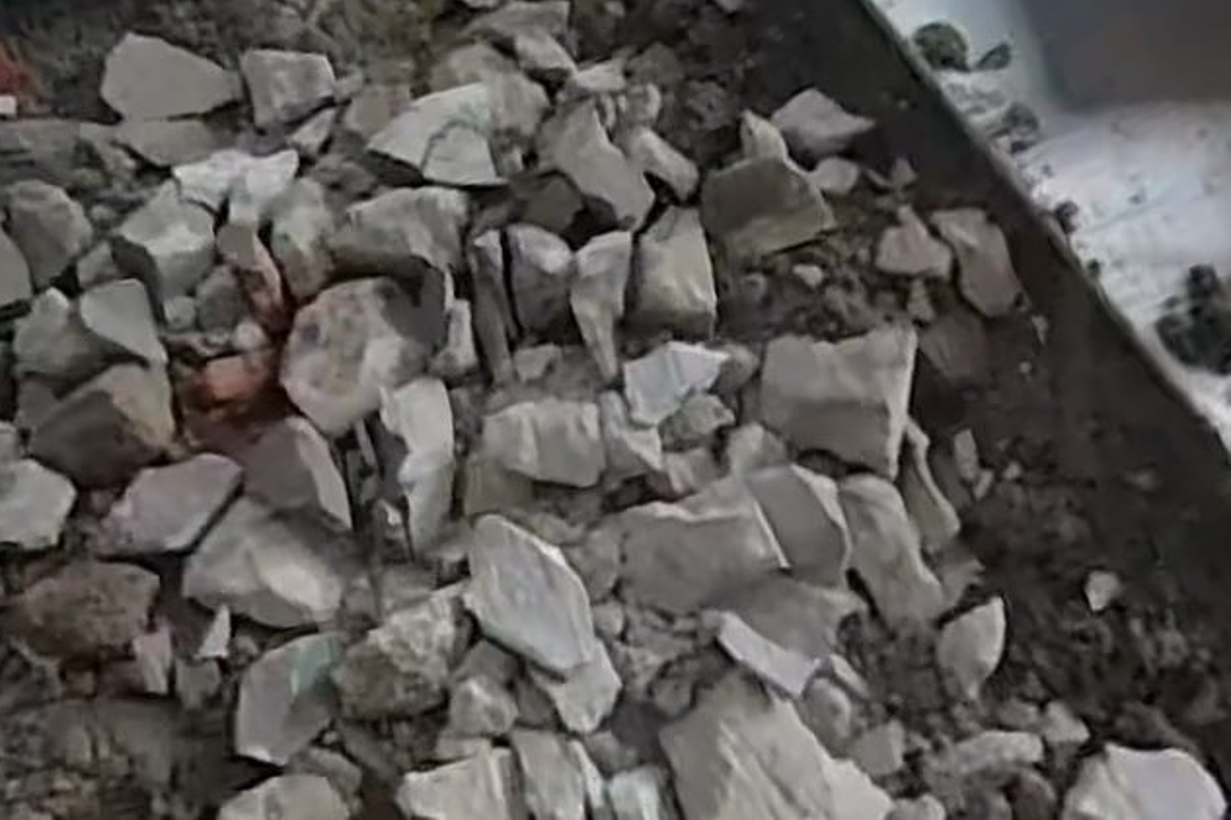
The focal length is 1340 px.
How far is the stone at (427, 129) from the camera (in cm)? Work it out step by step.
Endpoints: (368, 142), (492, 142)
Physical size ≈ 6.1 cm
Size in the image = 492 − 368 = 124 px
Depth = focal length × physical size ÷ size in the image = 1340 × 6.1 ÷ 124 = 65.9 cm
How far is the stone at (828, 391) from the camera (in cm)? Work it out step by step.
Endpoints: (758, 398), (910, 398)
Physical size ≈ 6.5 cm
Size in the image = 910 − 758 = 152 px
Depth = focal length × physical size ÷ size in the image = 1340 × 6.5 ÷ 152 = 57.3 cm
